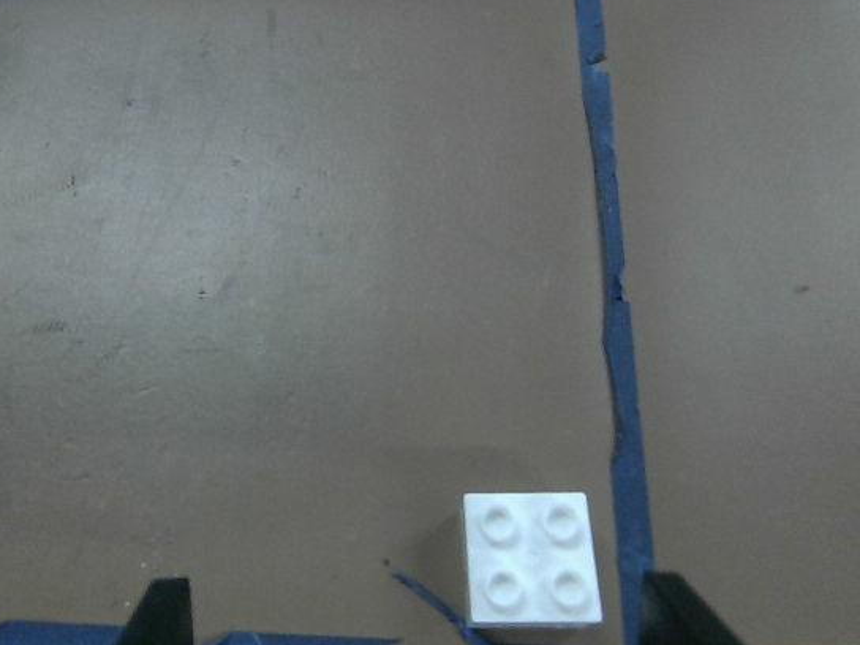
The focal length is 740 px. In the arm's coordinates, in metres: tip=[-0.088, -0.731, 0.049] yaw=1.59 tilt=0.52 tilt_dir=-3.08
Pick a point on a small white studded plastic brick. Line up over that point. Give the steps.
Small white studded plastic brick: at (531, 565)
Where the gripper would land: (406, 605)
Offset right in the image ≈ 0.031 m
Offset up in the image ≈ 0.007 m
Image right, in the arm's axes = (cos(yaw), sin(yaw)) = (cos(1.59), sin(1.59)) = (-0.019, 1.000)
Image up, in the arm's axes = (-sin(yaw), cos(yaw)) = (-1.000, -0.019)
Move = offset right × image right + offset up × image up = 0.031 × (-0.019, 1.000) + 0.007 × (-1.000, -0.019) = (-0.008, 0.031) m
Target = tip + move = (-0.088, -0.731) + (-0.008, 0.031) = (-0.096, -0.700) m
Distance to move = √((-0.008)² + 0.031²) = 0.032 m
Lined up before the move (within 0.02 m)? 0.032 ≥ 0.02, so no
